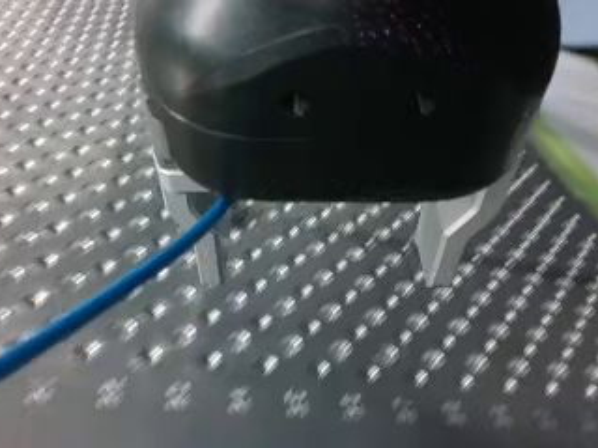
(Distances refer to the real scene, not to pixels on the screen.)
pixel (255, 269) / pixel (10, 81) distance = 18 centimetres
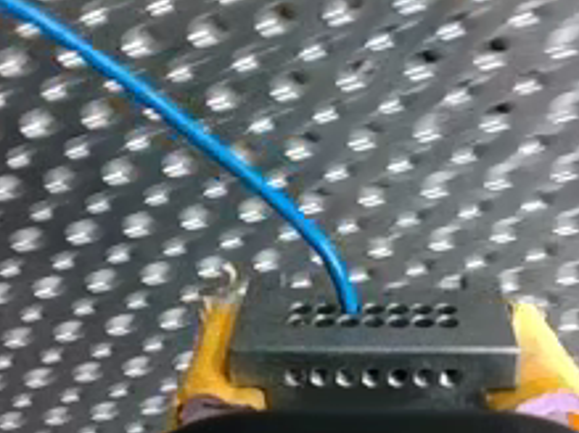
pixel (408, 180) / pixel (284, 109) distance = 5 centimetres
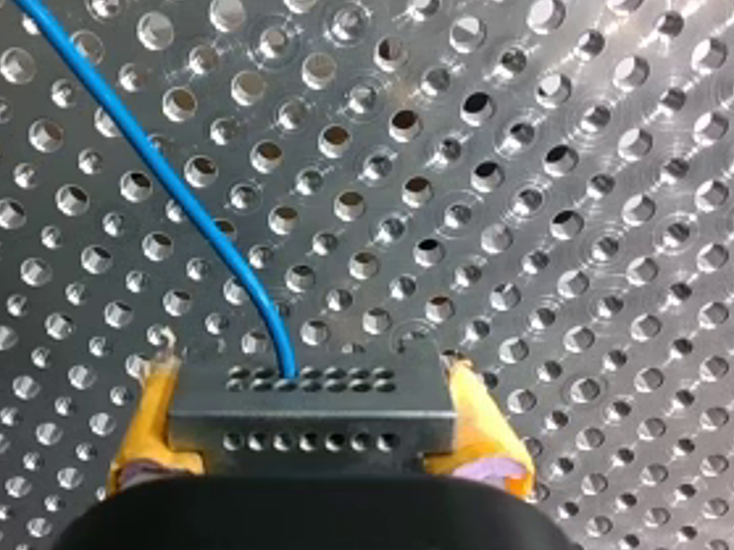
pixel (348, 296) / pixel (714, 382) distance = 12 centimetres
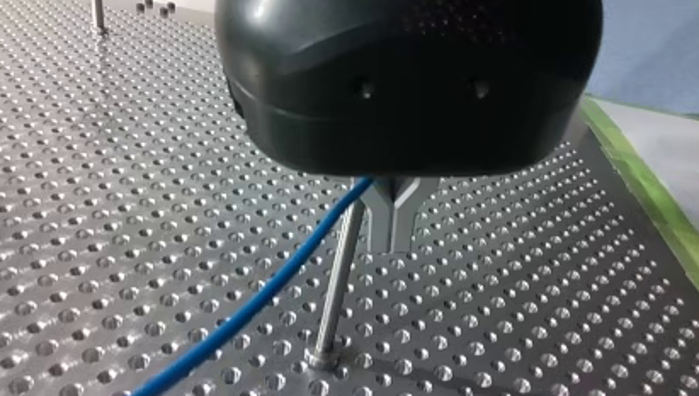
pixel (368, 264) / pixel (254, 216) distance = 8 centimetres
